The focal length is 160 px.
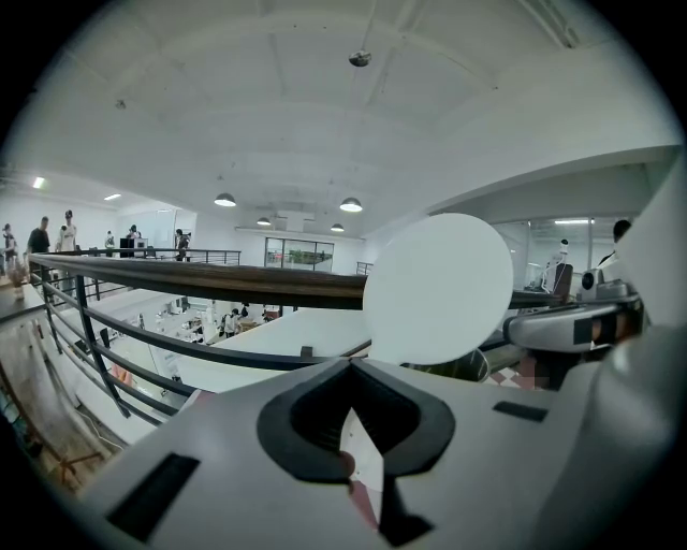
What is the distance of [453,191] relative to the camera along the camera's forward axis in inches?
78.01

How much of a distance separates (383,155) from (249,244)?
5431 millimetres

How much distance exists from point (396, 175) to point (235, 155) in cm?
380.1

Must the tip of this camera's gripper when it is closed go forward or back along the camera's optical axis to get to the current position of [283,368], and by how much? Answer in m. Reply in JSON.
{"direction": "forward", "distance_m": 0.251}

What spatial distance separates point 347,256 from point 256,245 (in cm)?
360.0

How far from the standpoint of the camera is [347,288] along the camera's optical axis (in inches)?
13.37

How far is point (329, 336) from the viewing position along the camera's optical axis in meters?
1.970

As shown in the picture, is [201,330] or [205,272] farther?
[201,330]

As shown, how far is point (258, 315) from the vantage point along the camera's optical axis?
19.088ft

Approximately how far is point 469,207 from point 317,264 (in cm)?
532.3

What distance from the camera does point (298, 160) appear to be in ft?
10.331

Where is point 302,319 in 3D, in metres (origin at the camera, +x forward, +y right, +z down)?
(1.907, -0.537, 0.516)

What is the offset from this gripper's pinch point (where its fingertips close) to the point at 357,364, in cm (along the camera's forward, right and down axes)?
(-1.2, 0.0, 0.4)

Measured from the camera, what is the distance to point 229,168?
306.0cm

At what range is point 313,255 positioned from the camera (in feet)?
21.066

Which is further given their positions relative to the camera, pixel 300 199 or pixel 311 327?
pixel 300 199

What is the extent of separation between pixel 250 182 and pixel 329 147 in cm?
251.1

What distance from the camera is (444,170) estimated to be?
204.9 centimetres

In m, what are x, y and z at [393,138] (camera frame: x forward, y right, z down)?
(2.410, 0.882, -2.609)

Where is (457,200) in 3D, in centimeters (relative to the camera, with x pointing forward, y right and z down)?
(205.0, 170.4, -118.0)

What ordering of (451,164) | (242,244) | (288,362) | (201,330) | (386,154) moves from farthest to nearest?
(242,244) > (201,330) > (386,154) > (451,164) > (288,362)

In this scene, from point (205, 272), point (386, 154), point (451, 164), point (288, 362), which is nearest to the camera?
point (205, 272)

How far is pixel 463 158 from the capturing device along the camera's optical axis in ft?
5.457

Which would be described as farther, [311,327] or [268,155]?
[268,155]

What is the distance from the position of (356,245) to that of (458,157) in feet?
15.533

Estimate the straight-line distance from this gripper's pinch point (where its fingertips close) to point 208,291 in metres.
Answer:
0.361

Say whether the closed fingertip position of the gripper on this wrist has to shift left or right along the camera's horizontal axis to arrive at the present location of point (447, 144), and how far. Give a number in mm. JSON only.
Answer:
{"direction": "right", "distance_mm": 1571}
